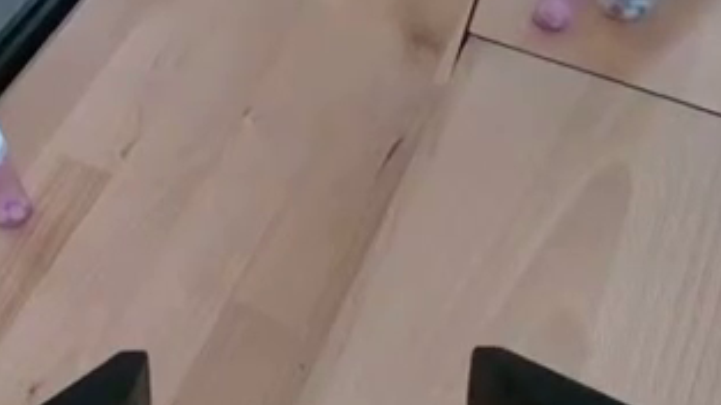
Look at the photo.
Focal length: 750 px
- extra depth of the spot at pixel (x=116, y=95) over the spot at pixel (x=494, y=178) (millimeters): 65
- the spot at pixel (x=383, y=173) observed depth (millimeters): 427
- depth to the spot at pixel (x=399, y=323) (millimeters): 328
- the spot at pixel (x=342, y=286) camera range (millimeters): 384
